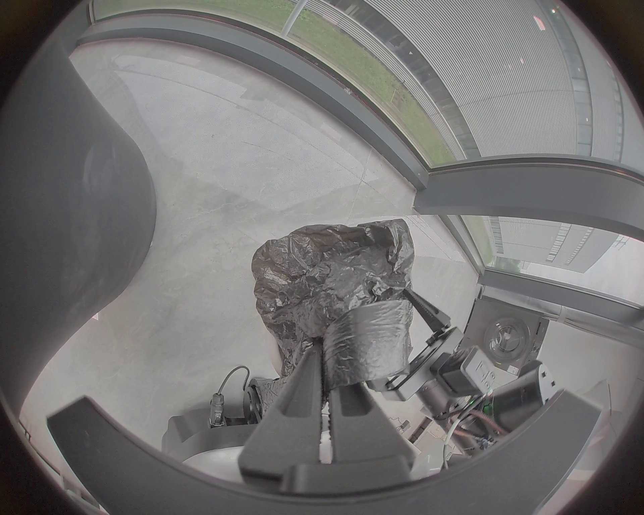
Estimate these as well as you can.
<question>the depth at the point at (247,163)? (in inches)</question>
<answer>12.3</answer>
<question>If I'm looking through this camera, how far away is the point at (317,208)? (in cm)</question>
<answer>41.1</answer>
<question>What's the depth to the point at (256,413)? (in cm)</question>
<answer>29.5</answer>
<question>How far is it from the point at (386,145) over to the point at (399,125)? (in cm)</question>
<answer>9.1</answer>
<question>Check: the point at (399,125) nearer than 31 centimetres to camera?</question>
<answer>no</answer>
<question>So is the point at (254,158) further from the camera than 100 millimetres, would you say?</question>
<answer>yes</answer>
